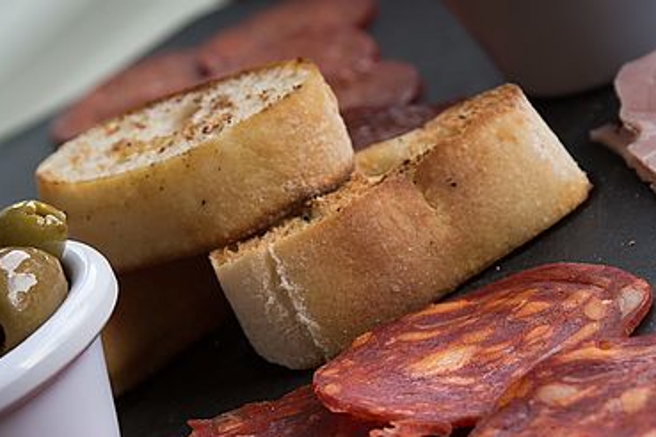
the sliced baguette bread at pixel (402, 228) depth value: 575 millimetres
the green olive at pixel (6, 299)–the sliced baguette bread at pixel (402, 228) distance: 100 millimetres
the green olive at pixel (6, 299) distance to camera: 509 millimetres
depth at point (422, 414): 511 millimetres
